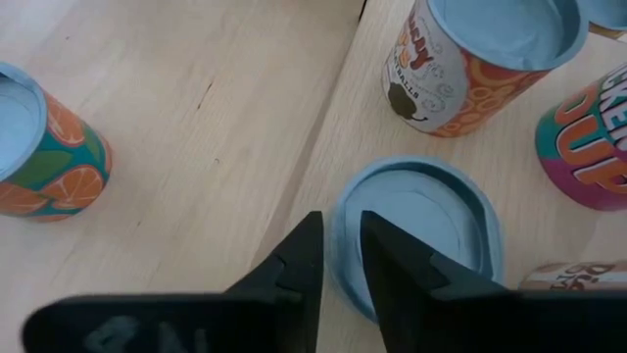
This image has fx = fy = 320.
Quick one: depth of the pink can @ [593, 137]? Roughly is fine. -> around 0.14 m
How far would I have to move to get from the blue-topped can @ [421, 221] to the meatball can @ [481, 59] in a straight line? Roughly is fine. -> around 0.06 m
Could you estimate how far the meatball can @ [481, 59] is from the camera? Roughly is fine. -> around 0.11 m
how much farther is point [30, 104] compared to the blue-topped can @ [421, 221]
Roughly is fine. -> around 0.02 m
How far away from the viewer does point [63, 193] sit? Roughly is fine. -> around 0.16 m
